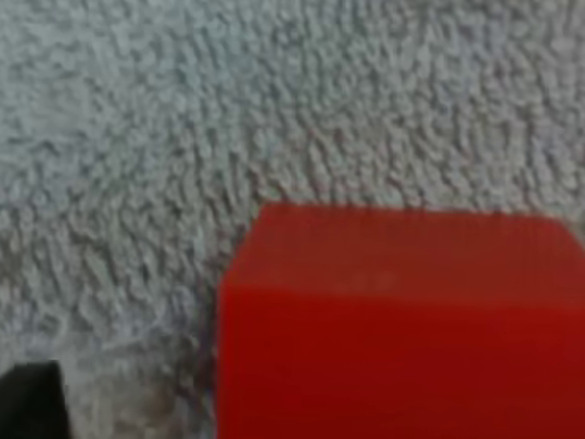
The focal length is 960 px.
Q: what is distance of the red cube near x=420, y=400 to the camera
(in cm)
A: 9.5 centimetres
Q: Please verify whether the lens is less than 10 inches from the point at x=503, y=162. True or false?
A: true
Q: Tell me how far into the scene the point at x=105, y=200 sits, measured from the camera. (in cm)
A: 13.4 centimetres
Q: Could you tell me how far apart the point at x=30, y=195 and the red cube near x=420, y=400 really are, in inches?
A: 2.6 inches
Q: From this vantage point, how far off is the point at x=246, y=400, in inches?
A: 3.8 inches
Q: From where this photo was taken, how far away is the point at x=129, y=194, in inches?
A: 5.2 inches
